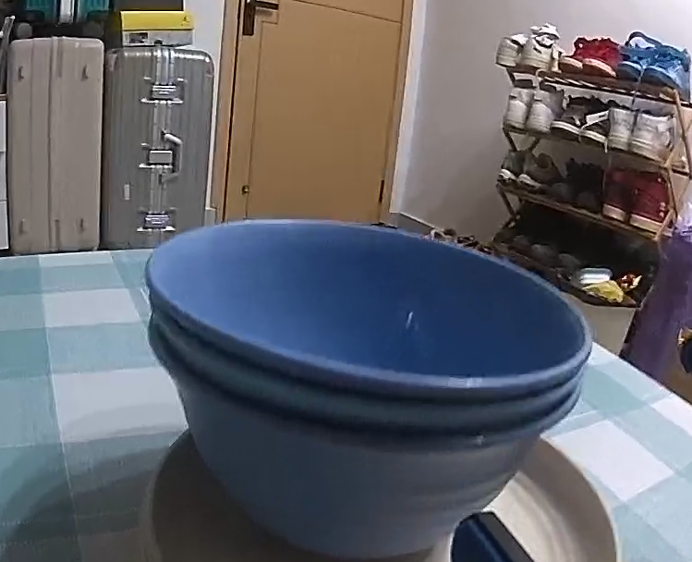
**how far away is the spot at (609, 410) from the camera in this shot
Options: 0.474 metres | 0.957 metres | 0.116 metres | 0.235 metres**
0.474 metres

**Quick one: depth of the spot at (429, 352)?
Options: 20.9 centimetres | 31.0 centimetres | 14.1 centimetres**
31.0 centimetres

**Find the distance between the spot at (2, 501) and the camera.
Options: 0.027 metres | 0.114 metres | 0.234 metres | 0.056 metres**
0.234 metres

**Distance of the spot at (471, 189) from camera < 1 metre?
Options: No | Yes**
No

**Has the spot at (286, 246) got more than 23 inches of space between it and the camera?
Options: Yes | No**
No

